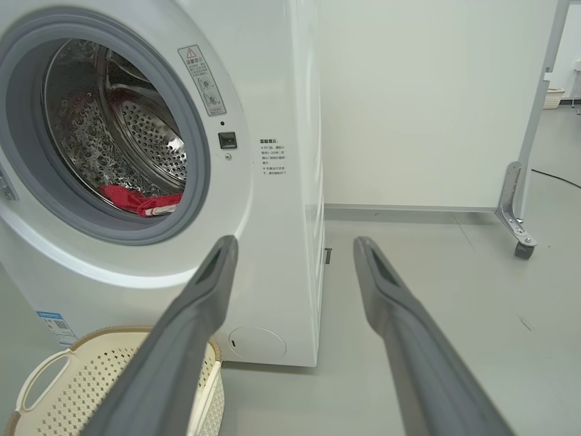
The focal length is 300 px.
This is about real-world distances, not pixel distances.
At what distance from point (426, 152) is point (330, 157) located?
0.890 ft

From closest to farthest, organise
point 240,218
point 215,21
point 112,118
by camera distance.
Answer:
point 215,21, point 240,218, point 112,118

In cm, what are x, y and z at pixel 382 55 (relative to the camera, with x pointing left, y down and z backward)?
(-22.7, -40.6, -74.2)

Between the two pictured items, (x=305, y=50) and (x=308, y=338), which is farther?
(x=308, y=338)

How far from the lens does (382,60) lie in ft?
2.45

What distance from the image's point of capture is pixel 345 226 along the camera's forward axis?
3.333 ft

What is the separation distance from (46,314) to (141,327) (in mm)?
229

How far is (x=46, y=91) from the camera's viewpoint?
17.12 inches

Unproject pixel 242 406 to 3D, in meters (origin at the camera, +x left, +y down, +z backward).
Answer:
(0.084, 0.330, -0.521)

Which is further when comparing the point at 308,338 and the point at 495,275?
the point at 495,275

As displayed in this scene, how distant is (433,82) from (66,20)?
765 millimetres

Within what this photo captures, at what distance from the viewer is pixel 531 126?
77.1cm

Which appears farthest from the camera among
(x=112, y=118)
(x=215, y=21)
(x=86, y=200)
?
(x=112, y=118)

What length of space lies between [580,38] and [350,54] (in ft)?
8.48

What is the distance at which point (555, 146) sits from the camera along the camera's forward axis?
1501mm

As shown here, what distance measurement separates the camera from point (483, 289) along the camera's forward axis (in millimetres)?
739

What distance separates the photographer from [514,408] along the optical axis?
498 millimetres

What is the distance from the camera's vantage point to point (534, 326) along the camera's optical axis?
0.64 m

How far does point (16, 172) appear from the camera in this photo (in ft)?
1.37

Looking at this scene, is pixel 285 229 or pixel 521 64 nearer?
pixel 285 229

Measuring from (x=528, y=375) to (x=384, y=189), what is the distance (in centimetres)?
57.2

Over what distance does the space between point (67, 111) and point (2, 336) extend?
0.57 m

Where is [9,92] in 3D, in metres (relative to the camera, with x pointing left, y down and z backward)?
(0.371, -0.165, -0.368)
